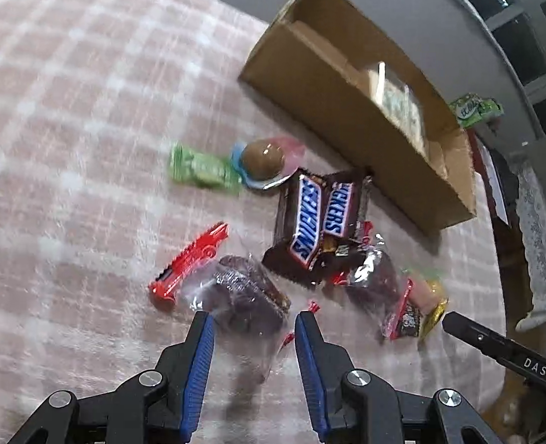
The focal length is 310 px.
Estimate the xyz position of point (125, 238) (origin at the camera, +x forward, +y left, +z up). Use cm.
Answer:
(14.5, 7.5, -0.8)

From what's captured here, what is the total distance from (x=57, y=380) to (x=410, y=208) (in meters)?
0.31

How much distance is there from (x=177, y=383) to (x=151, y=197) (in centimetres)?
11.3

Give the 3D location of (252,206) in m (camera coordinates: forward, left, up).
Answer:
(0.197, 0.013, 0.010)

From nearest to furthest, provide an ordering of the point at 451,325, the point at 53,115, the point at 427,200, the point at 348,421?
the point at 348,421
the point at 53,115
the point at 451,325
the point at 427,200

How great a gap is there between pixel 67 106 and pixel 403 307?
0.28 meters

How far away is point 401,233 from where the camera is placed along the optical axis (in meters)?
0.28

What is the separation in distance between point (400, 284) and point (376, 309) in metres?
0.03

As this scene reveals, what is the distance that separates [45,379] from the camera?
99mm

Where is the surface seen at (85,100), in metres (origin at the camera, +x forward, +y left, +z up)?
(0.154, 0.114, 0.078)

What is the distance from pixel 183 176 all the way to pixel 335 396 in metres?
0.14

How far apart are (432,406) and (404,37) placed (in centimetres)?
87.6

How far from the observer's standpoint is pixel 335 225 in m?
0.20

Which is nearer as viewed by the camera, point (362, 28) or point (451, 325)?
point (451, 325)

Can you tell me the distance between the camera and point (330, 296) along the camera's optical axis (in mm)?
207

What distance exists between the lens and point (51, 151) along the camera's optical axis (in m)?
0.13

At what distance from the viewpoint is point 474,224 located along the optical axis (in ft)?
1.37

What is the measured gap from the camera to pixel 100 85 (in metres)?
0.16

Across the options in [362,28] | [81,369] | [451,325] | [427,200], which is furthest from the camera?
[362,28]

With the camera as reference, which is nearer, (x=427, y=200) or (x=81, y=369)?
(x=81, y=369)

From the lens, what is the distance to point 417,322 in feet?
0.79

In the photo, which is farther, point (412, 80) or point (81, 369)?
point (412, 80)

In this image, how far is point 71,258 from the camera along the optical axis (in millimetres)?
126
